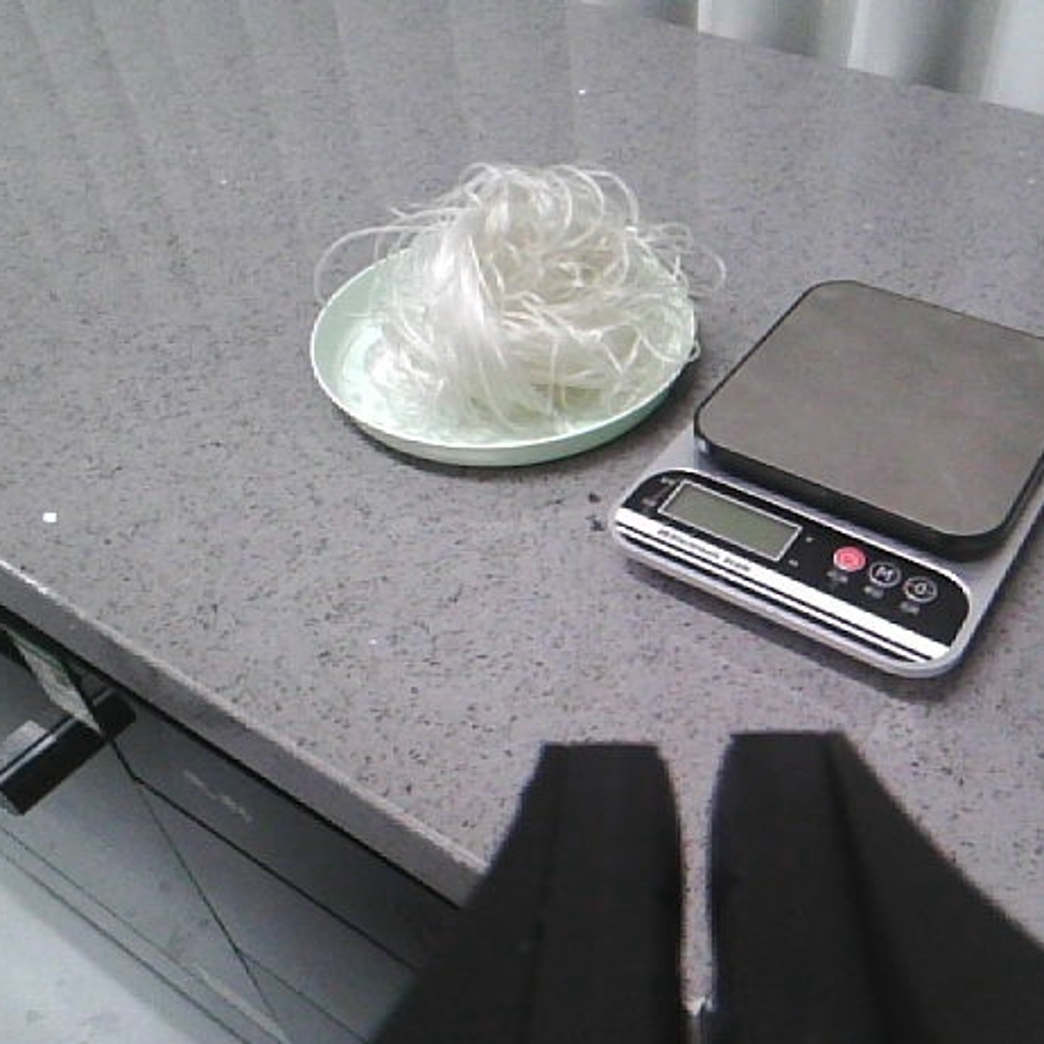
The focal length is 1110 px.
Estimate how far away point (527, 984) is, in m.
0.074
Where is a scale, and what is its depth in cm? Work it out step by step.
Location: (853, 491)
Edges: (719, 387), (1025, 539)
Apparent span = sqrt((1025 - 719)^2 + (539 - 387)^2) = 342 px
True span: about 14.0 cm
Distance = focal length * true span / apparent span = 1110 * 14.0 / 342 = 45.4 cm
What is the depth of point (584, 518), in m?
0.473
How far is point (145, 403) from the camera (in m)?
0.527
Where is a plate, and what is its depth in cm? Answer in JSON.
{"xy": [342, 337], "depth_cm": 54.5}
